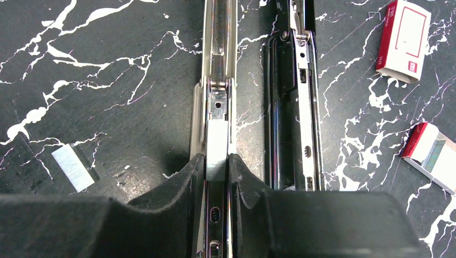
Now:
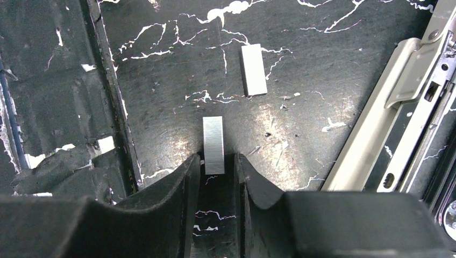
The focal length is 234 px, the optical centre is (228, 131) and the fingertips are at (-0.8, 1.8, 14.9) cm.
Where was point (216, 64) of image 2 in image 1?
[38, 175]
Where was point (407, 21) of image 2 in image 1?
[192, 67]
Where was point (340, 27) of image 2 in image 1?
[140, 94]
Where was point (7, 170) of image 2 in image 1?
out of view
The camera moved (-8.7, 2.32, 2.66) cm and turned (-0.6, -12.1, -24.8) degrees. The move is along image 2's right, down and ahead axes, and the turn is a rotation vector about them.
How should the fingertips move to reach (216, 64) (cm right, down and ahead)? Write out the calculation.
Match in image 1: (38, 175)
Lens distortion: small
With the camera's turn undone = (38, 175) rotated by (0.6, 12.1, 24.8) degrees = (108, 104)
Disparity in x = 108 − 216 = -108 px
Pixels from centre = 108 − 228 = -120 px
Depth = (focal length × move right − pixels from centre × move ahead) ÷ disparity = (234 × (-8.7) − (-120) × 2.66) ÷ (-108) = (-2035.8 − (-319.2)) ÷ (-108) = -1716.6 ÷ (-108) = 15.9 cm
Right of the camera = (x − centre x) × depth ÷ focal length = (216 − 228) × 15.9 ÷ 234 = -0.8 cm
Down from the camera = (y − centre y) × depth ÷ focal length = (64 − 131) × 15.9 ÷ 234 = -4.6 cm
From the fingertips = (right, down, depth) − fingertips = (-0.8, -4.6, 15.9) − (-0.8, 1.8, 14.9) = (0.0, -6.4, 1.0) cm
If I closed now, would that point be between the fingertips? no
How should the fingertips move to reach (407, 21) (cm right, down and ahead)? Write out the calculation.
Match in image 1: (192, 67)
Lens distortion: small
With the camera's turn undone = (192, 67) rotated by (0.6, 12.1, 24.8) degrees = (271, 66)
Disparity in x = 271 − 407 = -136 px
Pixels from centre = 271 − 228 = 43 px
Depth = (focal length × move right − pixels from centre × move ahead) ÷ disparity = (234 × (-8.7) − 43 × 2.66) ÷ (-136) = (-2035.8 − 114.38) ÷ (-136) = -2150.18 ÷ (-136) = 15.8 cm
Right of the camera ≈ 12.3 cm
Down from the camera ≈ -7.6 cm
From the fingertips = (right, down, depth) − fingertips = (12.3, -7.6, 15.8) − (-0.8, 1.8, 14.9) = (13.1, -9.4, 0.9) cm
If I closed now, would that point be between the fingertips? no
